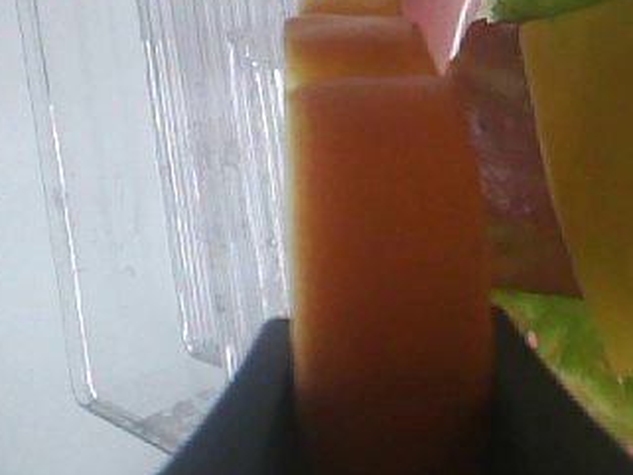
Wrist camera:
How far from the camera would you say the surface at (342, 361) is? Estimated at 3.6 in.
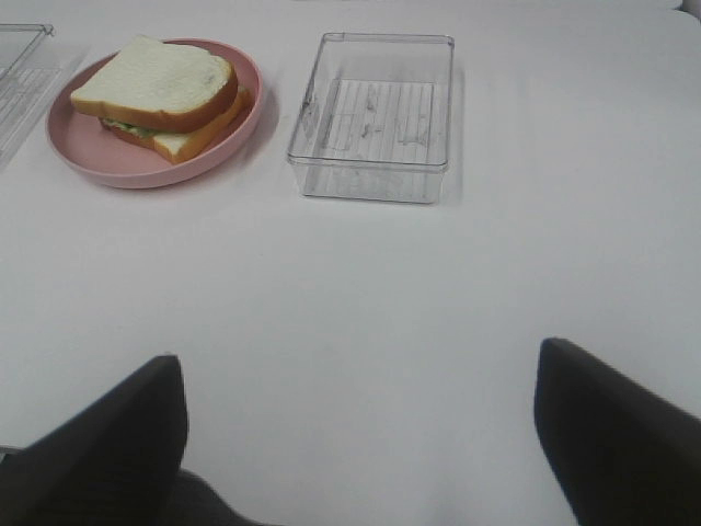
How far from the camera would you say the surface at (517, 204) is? Estimated at 18.3 in.
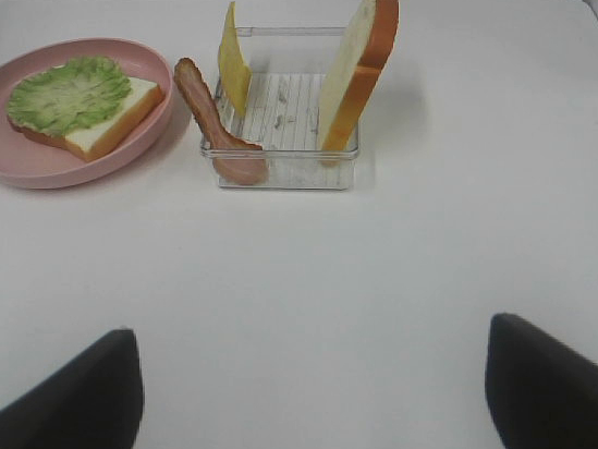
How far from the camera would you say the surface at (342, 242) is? Estimated at 17.3 in.
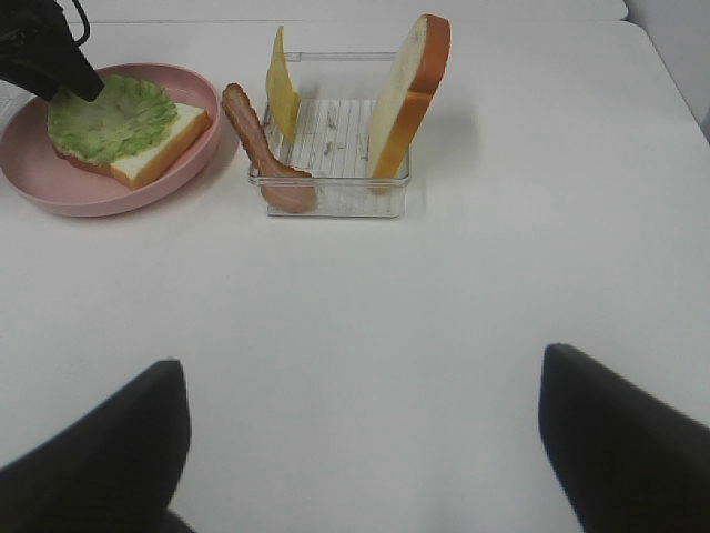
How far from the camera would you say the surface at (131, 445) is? Estimated at 3.6 in.
